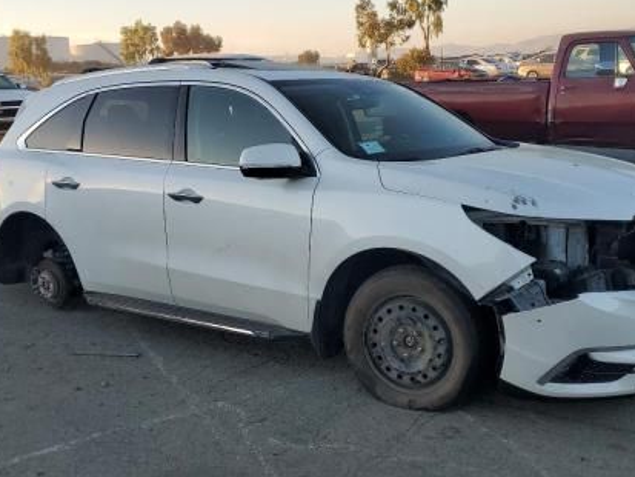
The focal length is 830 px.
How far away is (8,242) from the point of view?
20.2 feet

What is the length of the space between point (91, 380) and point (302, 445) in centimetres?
155

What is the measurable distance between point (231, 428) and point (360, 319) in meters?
0.84

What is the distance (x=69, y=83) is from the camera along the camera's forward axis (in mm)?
5916

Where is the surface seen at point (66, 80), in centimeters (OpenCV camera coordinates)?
(-178, -112, 601)

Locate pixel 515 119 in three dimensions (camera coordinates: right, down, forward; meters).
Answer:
(2.81, -1.69, 11.55)

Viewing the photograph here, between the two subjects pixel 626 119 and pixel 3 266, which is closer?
pixel 3 266

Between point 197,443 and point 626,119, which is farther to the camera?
point 626,119

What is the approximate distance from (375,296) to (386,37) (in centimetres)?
4453

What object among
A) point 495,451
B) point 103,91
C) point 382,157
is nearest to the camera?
point 495,451

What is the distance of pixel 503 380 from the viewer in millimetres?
3883

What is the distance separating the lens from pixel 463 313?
12.7 ft

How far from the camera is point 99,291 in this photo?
5.52 metres

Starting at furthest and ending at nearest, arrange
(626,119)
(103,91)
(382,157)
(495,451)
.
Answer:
(626,119) → (103,91) → (382,157) → (495,451)

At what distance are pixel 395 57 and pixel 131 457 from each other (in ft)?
161

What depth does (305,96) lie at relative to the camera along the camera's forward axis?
4779mm

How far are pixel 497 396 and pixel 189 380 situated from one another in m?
1.74

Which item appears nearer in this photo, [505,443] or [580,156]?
[505,443]

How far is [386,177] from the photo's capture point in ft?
13.6

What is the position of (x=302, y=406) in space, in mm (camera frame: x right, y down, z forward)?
(-78, 878, 4342)

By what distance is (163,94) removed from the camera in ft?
17.0

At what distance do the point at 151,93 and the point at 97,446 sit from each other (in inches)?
89.2

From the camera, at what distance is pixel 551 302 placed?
370 centimetres
